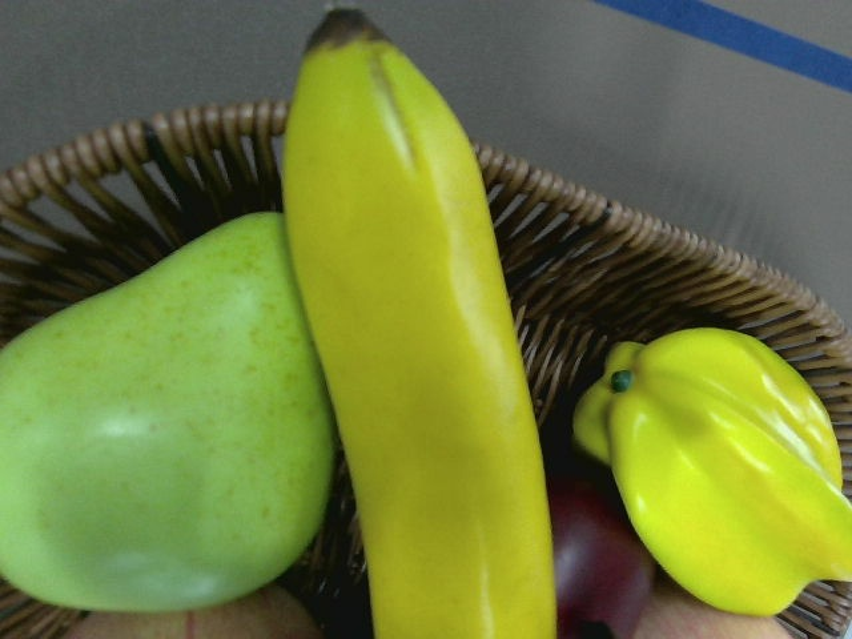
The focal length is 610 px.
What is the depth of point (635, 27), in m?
0.183
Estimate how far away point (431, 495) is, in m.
0.110
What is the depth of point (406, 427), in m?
0.110
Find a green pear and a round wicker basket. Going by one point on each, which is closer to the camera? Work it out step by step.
Green pear: pixel (167, 422), depth ≈ 10.9 cm
Round wicker basket: pixel (602, 273), depth ≈ 17.5 cm
Depths: 10.9 < 17.5
Answer: green pear
